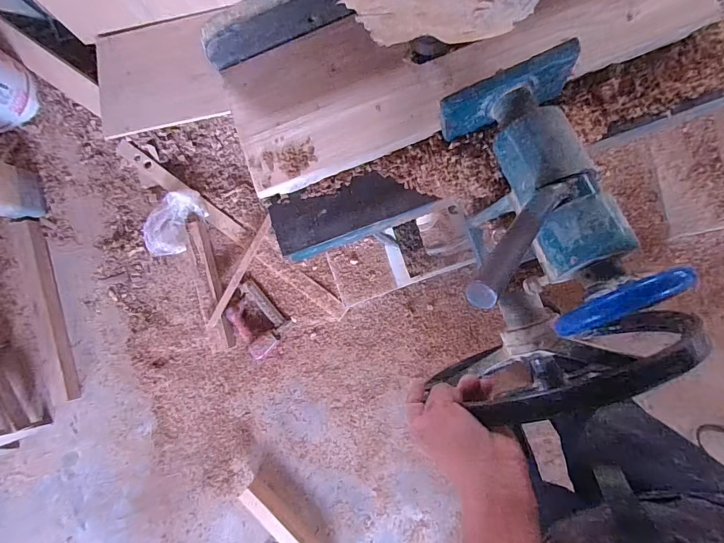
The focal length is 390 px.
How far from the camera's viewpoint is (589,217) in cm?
28.5

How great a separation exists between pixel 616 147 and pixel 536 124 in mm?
1138

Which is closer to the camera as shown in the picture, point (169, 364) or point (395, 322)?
point (395, 322)

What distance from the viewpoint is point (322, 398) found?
130.3 cm

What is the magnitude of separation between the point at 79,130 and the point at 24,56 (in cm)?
29.6

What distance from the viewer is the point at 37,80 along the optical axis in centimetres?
145.1

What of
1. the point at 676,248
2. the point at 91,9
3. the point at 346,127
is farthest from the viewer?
the point at 91,9

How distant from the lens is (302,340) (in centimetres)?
131.0

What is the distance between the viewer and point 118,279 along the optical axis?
1.408m

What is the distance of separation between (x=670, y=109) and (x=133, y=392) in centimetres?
161.4

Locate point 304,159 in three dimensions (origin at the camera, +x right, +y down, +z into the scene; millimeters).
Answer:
(-61, -118, 410)

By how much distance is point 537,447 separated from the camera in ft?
3.919

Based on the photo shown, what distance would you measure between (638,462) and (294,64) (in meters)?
0.724

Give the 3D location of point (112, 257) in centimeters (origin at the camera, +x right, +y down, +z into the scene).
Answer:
(-90.1, -5.0, 140.5)

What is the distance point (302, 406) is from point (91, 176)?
45.53 inches

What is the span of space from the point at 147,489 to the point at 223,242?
37.08 inches

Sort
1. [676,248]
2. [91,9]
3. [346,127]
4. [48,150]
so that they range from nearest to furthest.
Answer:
1. [346,127]
2. [676,248]
3. [91,9]
4. [48,150]

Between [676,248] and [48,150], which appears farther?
[48,150]

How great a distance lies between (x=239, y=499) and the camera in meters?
1.276

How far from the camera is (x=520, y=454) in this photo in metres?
0.343

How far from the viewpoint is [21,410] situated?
1501mm

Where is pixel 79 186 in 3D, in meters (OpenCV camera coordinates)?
(-1.057, -0.318, 1.455)

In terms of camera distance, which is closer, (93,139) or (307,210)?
(307,210)
